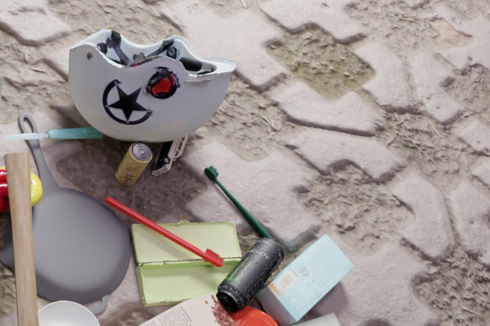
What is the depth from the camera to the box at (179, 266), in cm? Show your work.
Edge pixels: (134, 253), (242, 253)
True span across the line of sight ≈ 17.2 cm
Apparent span = 242 − 134 = 108 px
Focal length ≈ 730 px
Depth = focal length × true span / apparent span = 730 × 17.2 / 108 = 116.3 cm
